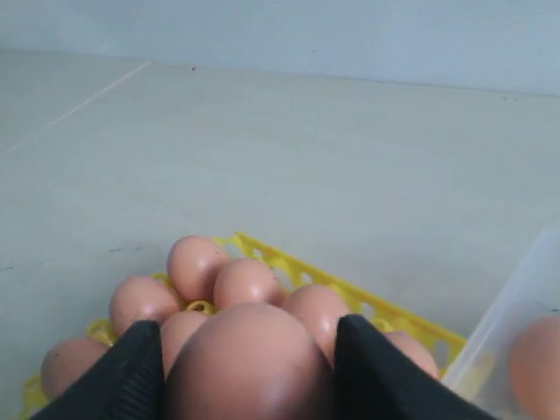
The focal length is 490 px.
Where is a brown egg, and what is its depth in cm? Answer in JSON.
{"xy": [248, 410], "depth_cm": 9.5}
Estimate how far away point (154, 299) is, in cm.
28.3
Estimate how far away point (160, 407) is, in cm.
11.0
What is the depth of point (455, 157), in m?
0.425
